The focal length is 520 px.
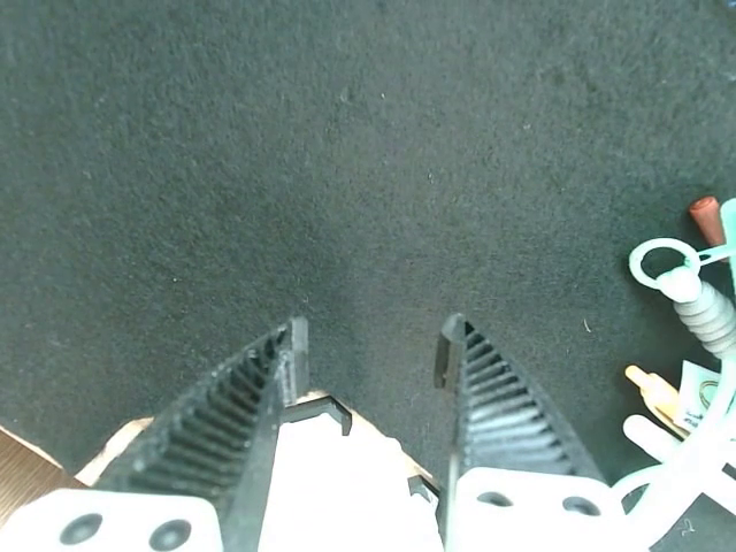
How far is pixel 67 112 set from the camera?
0.740 ft

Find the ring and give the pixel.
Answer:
[658,262]

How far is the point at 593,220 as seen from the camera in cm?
19.3

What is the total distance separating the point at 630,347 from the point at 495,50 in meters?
0.122

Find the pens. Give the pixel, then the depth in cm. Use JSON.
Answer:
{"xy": [667, 397], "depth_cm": 19.4}

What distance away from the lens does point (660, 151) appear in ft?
0.610

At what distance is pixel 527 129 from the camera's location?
19.5 centimetres

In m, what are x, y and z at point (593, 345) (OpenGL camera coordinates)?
(0.091, -0.029, -0.201)

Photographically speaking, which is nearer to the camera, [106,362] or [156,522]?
[156,522]

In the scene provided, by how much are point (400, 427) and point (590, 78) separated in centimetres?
15.5

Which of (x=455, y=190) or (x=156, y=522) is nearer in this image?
(x=156, y=522)

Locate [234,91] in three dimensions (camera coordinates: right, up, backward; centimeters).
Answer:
(-4.9, 7.2, -21.3)

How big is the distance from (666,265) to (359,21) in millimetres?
145

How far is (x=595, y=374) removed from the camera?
0.204 metres

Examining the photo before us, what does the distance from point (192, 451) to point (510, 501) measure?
5.2 cm

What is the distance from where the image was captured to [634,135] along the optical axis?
0.188 m

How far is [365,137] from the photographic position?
0.678 feet

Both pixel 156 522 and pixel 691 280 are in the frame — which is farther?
pixel 691 280

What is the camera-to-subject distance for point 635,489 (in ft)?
0.699
